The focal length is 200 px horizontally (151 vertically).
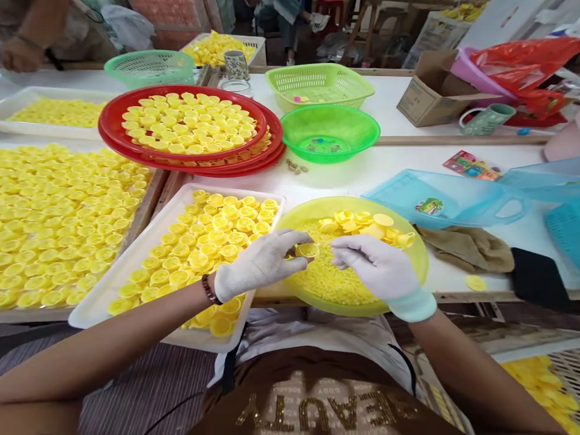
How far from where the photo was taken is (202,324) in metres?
0.328

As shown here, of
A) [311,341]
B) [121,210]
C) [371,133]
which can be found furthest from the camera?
[371,133]

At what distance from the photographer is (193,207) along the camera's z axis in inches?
18.72

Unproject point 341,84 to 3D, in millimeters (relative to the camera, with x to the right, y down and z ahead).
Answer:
(208, -723, 782)

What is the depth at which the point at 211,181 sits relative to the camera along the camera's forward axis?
55.7 cm

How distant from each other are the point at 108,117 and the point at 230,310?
56.0cm

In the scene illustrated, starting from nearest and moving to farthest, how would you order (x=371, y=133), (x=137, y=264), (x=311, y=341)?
(x=311, y=341) < (x=137, y=264) < (x=371, y=133)

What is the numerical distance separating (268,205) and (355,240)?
25.4cm

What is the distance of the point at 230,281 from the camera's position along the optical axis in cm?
24.2

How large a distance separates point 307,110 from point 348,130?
151 mm

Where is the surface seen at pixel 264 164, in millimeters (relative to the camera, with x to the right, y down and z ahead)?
(-69, -194, 536)

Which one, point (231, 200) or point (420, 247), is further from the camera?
point (231, 200)

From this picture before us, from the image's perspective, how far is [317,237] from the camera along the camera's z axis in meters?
0.422

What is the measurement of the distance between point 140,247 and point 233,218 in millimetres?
186

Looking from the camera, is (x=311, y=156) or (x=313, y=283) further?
(x=311, y=156)

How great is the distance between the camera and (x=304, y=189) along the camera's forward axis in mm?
555

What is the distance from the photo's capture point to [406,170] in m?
0.588

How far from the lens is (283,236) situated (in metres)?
0.276

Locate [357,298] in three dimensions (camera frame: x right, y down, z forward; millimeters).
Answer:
(112, 178, 333)

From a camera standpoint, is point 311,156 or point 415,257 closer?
point 415,257

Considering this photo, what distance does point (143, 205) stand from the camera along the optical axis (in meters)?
0.471

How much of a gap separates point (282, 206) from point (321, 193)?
157 millimetres

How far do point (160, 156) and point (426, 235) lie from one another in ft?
2.105
